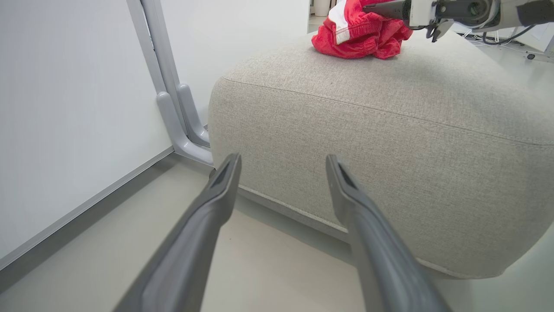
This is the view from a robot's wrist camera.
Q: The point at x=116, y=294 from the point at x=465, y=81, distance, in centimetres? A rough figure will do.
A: 67 centimeters
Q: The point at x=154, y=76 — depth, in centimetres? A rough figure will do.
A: 52 centimeters
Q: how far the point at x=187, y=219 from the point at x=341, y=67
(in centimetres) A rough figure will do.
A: 33 centimeters
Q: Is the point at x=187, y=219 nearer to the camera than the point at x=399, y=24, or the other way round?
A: the point at x=187, y=219
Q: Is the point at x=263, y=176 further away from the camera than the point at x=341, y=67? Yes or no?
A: yes
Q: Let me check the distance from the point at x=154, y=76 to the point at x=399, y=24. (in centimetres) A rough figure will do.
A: 53 centimeters
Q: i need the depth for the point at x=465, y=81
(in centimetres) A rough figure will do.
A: 28 centimeters
